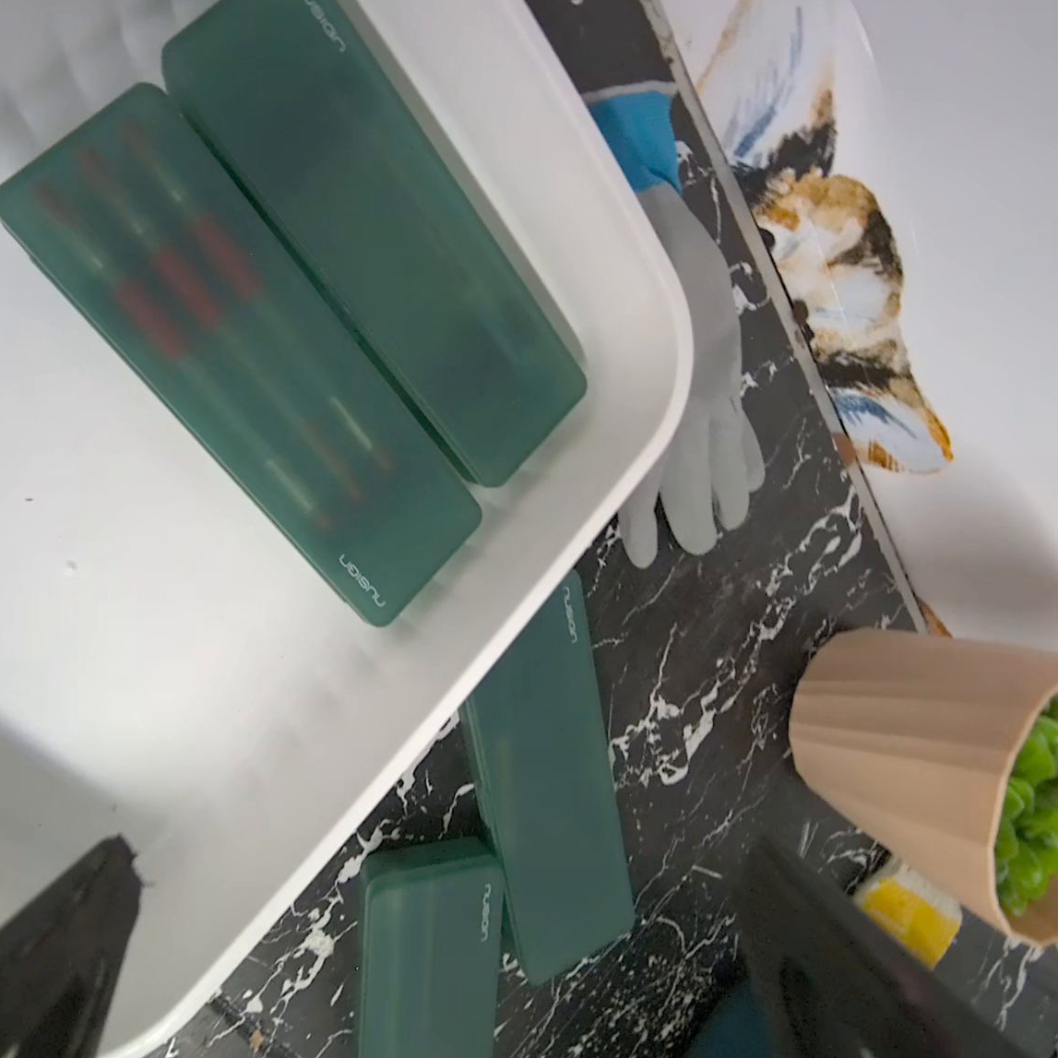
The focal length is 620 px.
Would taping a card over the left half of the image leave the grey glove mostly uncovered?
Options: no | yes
yes
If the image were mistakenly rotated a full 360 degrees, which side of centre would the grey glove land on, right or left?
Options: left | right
right
